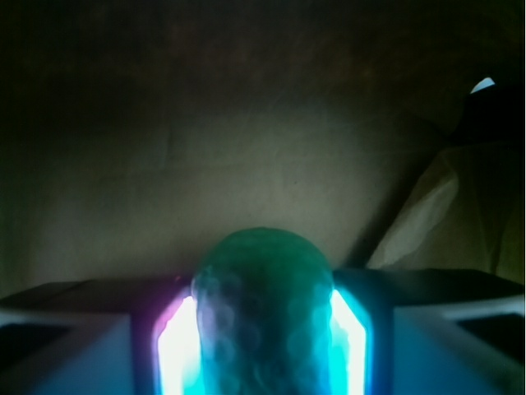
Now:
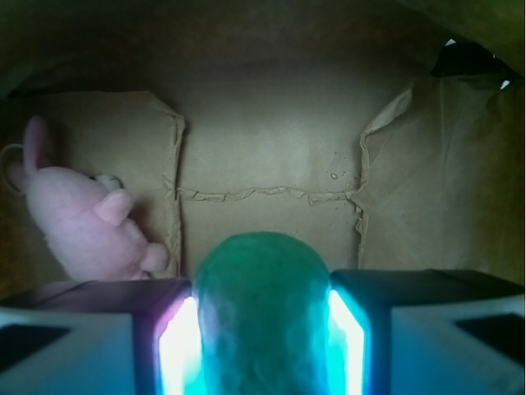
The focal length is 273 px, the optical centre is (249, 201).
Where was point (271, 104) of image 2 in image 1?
[192, 204]
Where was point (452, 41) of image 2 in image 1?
[486, 83]
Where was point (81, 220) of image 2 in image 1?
out of view
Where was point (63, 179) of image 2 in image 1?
out of view
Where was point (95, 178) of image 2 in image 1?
out of view
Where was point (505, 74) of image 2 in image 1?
out of view
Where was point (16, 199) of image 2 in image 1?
out of view
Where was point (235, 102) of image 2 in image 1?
[117, 207]
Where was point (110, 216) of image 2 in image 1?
out of view
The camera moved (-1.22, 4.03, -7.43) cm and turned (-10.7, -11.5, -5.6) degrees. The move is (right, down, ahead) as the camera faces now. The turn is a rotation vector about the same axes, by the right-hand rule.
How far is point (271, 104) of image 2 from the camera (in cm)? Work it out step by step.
Match in image 1: (192, 204)
Lens distortion: small
Without the rotation = (192, 204) rotated by (10.7, 11.5, 5.6) degrees = (250, 150)
Parallax in y = 150 - 104 = 46 px
Pixels from centre = 150 - 201 = -51 px
Depth = (focal length * move down - pixels from centre * move ahead) / parallax = (273 * 4.03 - (-51) * (-7.43)) / 46 = (1100.19 - 378.93) / 46 = 721.26 / 46 = 15.7 cm
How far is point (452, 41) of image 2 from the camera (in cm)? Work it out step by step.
Match in image 1: (486, 83)
Lens distortion: too large to triangulate
Estimated depth: about 12.6 cm
